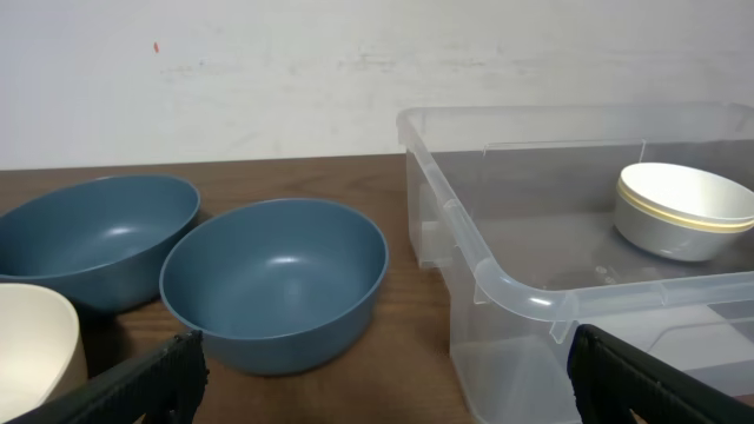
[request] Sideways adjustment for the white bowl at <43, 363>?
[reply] My estimate is 0.235 meters to the left.
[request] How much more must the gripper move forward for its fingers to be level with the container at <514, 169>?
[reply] I'd say 0.328 meters.
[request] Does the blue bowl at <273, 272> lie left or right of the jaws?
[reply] I'm going with left.
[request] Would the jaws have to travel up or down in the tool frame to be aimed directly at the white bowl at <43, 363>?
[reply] Go down.
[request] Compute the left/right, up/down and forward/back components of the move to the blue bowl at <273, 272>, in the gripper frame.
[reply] Move the gripper 0.101 meters to the left, 0.140 meters down and 0.232 meters forward.
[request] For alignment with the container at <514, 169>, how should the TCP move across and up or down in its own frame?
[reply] The sideways and vertical offset from the gripper's axis to the container at <514, 169> is 0.147 meters to the right and 0.070 meters down.
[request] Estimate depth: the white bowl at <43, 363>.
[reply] It's 0.265 meters away.
